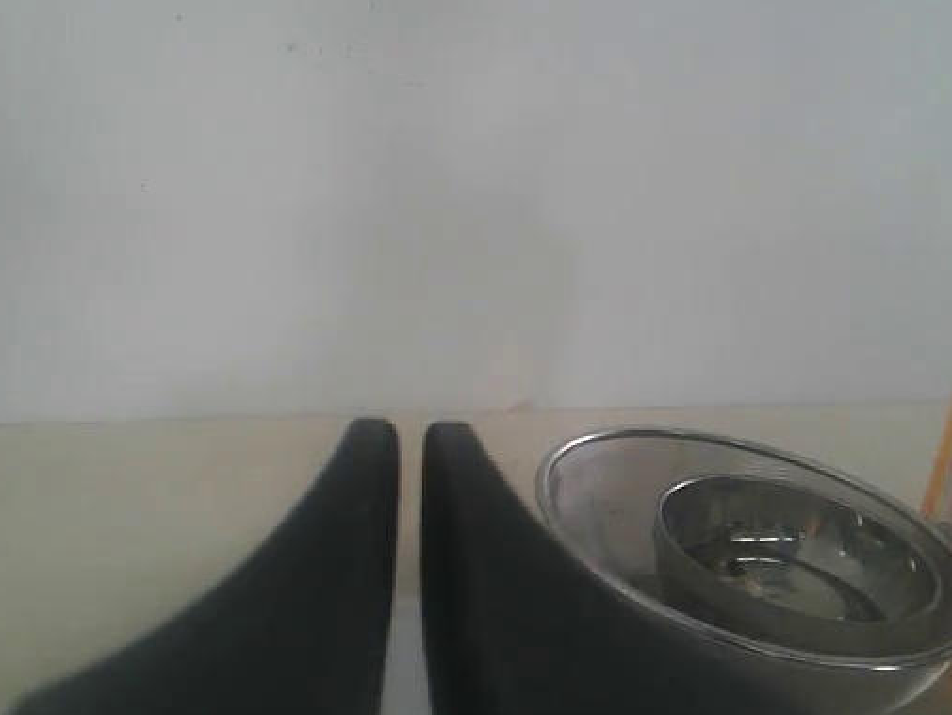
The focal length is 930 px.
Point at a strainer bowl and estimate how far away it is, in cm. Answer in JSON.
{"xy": [602, 512], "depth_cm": 56.1}
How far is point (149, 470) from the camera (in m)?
0.633
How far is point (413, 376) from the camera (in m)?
0.756
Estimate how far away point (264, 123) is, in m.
0.651
